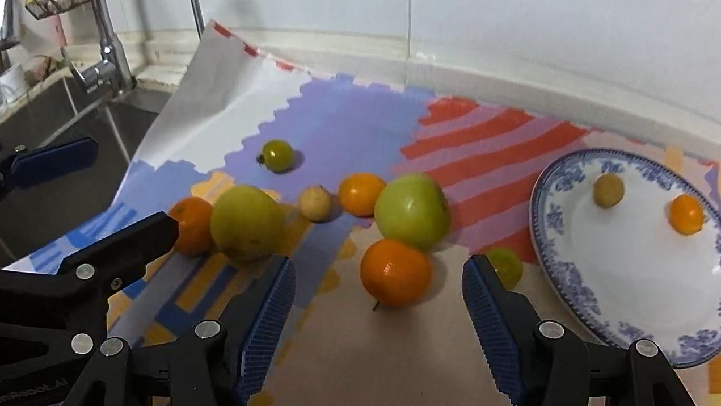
1. If you pull the tap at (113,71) toward the centre of the photo, on which side of it are you, left or right?
A. right
B. left
A. right
2. After turning the image 90 degrees clockwise, is the small orange fruit at (397,271) above or below the tap?
A. below
B. above
A. below
3. In the camera image, the green tomato at (277,153) is absent from which side of the small orange fruit at (397,271): right or left?
A. left
B. right
B. right
4. A rangefinder aimed at the small orange fruit at (397,271) accidentally measured the tap instead. Is the resulting reading for the small orange fruit at (397,271) too high or too low?
A. too high
B. too low
A. too high
